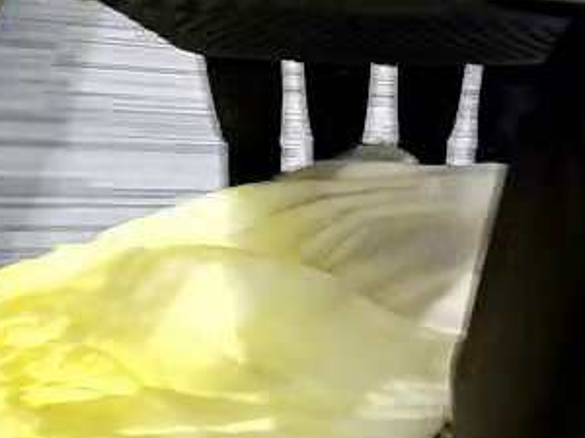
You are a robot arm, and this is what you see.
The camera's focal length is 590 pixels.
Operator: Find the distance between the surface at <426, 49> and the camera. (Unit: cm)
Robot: 8.0 centimeters
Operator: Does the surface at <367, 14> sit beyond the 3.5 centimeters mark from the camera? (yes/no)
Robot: yes
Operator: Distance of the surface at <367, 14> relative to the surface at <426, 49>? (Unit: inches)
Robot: 0.6 inches
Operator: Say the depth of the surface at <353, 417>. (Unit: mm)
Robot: 97 millimeters
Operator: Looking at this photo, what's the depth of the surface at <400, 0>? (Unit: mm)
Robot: 62 millimeters
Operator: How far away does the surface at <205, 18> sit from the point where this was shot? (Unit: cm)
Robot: 7.6 centimeters
